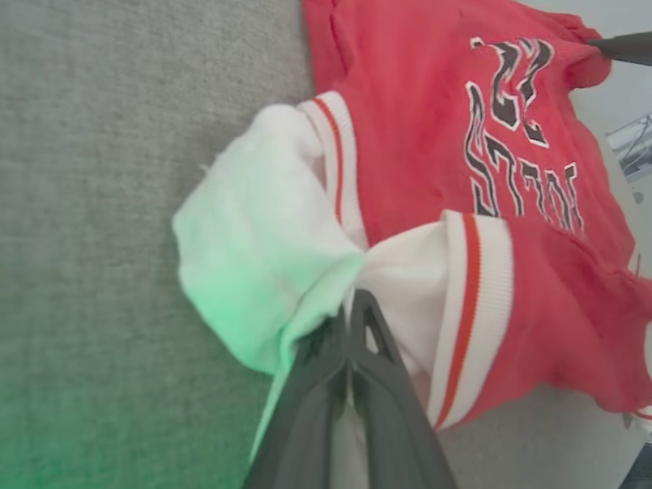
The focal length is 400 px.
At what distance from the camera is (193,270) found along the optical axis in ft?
0.290

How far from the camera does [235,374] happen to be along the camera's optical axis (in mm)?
91

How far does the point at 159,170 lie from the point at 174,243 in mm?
17

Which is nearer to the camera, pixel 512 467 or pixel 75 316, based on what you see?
pixel 75 316

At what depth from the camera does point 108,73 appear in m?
0.093

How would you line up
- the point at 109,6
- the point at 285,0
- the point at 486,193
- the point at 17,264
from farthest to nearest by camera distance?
the point at 486,193 > the point at 285,0 > the point at 109,6 > the point at 17,264

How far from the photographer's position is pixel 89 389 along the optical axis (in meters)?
0.075

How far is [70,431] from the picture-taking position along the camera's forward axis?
7.2 centimetres

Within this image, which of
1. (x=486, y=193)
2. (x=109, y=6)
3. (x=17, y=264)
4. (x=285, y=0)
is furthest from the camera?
(x=486, y=193)

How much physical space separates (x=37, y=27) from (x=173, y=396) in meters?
0.083

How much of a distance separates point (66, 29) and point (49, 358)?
0.231 ft

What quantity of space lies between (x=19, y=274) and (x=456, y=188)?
144 millimetres

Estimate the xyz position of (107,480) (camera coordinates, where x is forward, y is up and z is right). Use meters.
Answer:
(0.073, -0.044, -0.041)

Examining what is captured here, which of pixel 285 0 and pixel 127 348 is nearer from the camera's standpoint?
pixel 127 348

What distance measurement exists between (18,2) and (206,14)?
45 millimetres

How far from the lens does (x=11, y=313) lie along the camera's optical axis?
0.071m

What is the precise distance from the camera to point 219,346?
91mm

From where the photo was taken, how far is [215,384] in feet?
0.290

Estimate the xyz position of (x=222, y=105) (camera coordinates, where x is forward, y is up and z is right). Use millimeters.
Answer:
(109, 37, -27)

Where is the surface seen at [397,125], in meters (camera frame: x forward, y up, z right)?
(0.143, 0.043, 0.026)

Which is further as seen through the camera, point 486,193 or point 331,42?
point 486,193

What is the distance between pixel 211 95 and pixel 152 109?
17mm

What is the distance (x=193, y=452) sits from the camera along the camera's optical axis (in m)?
0.082
